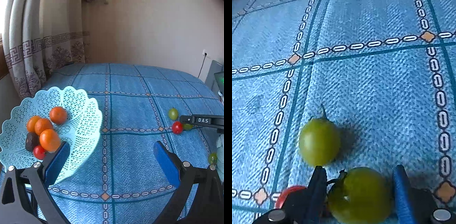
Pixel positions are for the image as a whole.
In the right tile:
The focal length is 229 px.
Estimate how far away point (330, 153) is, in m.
0.140
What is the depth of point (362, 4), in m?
0.230
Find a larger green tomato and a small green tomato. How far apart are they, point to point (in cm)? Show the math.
Larger green tomato: pixel (360, 197), depth ≈ 10.8 cm
Small green tomato: pixel (319, 142), depth ≈ 13.7 cm
Offset across the image ≈ 3.5 cm
Depth offset = 13.7 − 10.8 = 2.9 cm
Total distance = √(offset across the image² + depth offset²) = √(3.5² + 2.9²) = 4.5 cm
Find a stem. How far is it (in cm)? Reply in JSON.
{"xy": [340, 179], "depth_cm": 11.4}
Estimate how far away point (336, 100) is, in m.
0.175
